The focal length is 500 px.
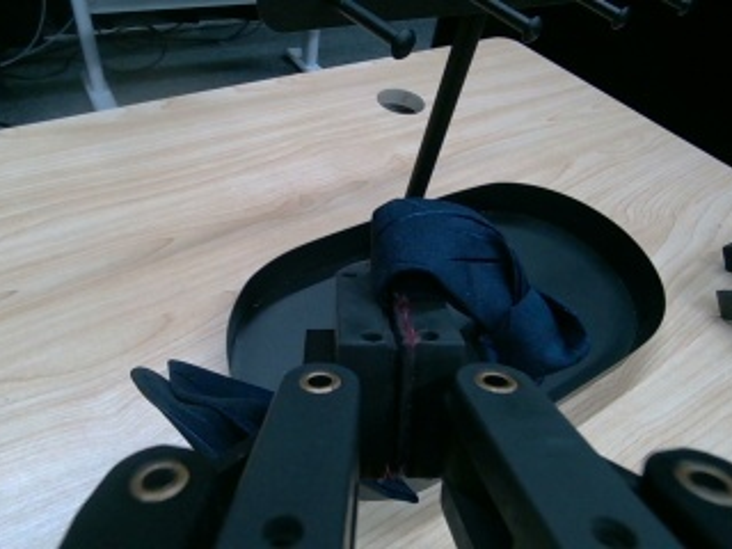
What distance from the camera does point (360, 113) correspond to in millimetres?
482

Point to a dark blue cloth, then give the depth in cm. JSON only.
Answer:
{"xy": [467, 275], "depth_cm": 9.7}

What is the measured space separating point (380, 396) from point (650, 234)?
0.42m

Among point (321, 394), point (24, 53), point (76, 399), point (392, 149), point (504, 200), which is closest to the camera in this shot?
point (321, 394)

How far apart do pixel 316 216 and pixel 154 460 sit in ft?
1.06

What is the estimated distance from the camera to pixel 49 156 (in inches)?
14.33

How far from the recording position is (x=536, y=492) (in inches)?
2.11

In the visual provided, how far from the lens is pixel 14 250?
301 mm

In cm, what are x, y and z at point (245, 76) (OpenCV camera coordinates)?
(-43.4, -71.4, 176.2)

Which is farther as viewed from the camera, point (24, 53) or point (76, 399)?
point (24, 53)

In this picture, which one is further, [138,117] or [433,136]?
[138,117]

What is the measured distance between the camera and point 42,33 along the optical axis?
1605 millimetres

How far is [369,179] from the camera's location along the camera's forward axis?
0.41 m

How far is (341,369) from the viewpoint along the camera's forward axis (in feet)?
0.25

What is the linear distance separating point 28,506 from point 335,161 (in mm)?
317

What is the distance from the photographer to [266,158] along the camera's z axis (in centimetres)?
40.8

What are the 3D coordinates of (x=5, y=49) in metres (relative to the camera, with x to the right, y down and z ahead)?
(-1.195, -0.749, 1.553)

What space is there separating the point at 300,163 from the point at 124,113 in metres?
0.16
